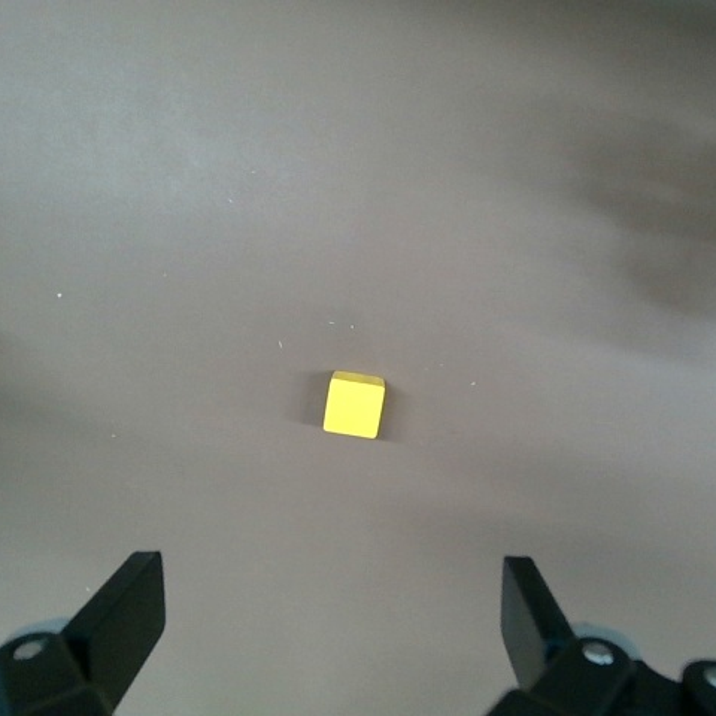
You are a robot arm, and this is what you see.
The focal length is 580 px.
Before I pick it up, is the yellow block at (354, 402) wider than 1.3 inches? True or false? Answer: true
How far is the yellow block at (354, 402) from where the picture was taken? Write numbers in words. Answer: twenty-one inches
